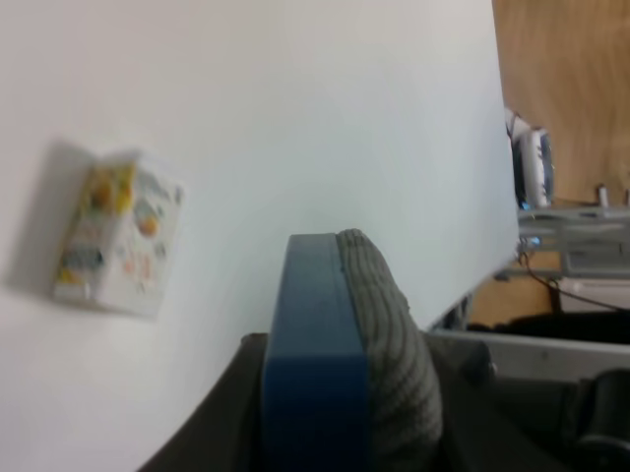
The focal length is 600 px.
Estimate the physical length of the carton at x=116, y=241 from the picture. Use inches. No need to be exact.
approximately 3in

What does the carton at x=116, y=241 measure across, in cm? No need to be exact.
approximately 5cm

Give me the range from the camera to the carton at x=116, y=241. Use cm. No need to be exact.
approximately 30cm

